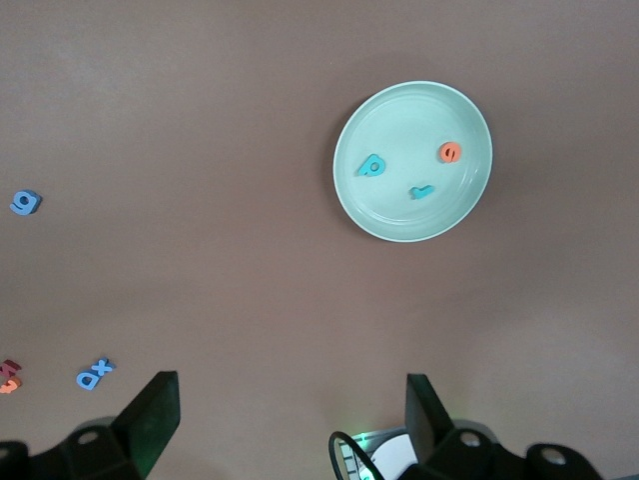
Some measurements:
Which is farther out, the green plate at (354, 190) or pixel (614, 288)?
=> pixel (614, 288)
Tell me if pixel (107, 435) is farther away than pixel (185, 112). (Y/N)
=> N
Estimate the distance from the camera to pixel (167, 369). I need it in mm. Roughly is fine. Just the number.
=> 600
Range to pixel (202, 286) (mm)? Roughly is fine. Just the number.
=> 547
How far into the scene is pixel (331, 238), counting from the camera (mm)? Roughly is fine. Just the number.
=> 532
How far back from the lens is pixel (34, 323) (mm)? Roughly is fine. Just the number.
=> 553
